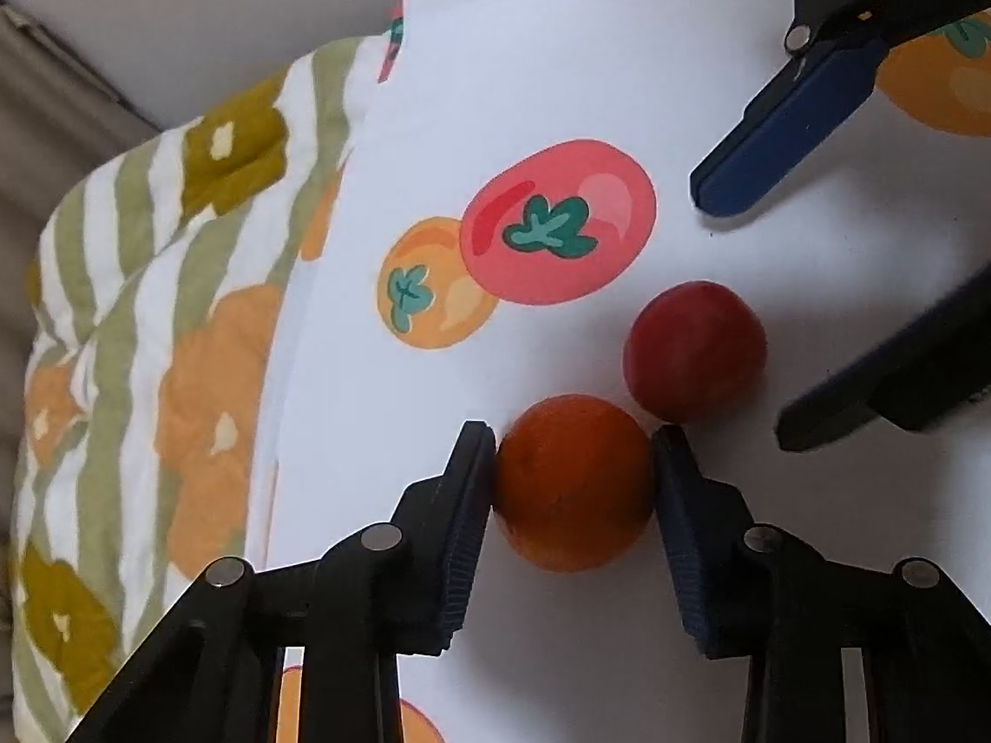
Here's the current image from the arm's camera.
Operator: In an upside-down mirrored copy of this picture, flipped only top to bottom, which half holds the part of the white fruit-print cloth at (954, 509): left or right?
Robot: right
Operator: If the photo is cropped starting at the upper edge, would the orange tangerine at (574, 495) be removed before the red plum at (697, 351)?
Robot: no
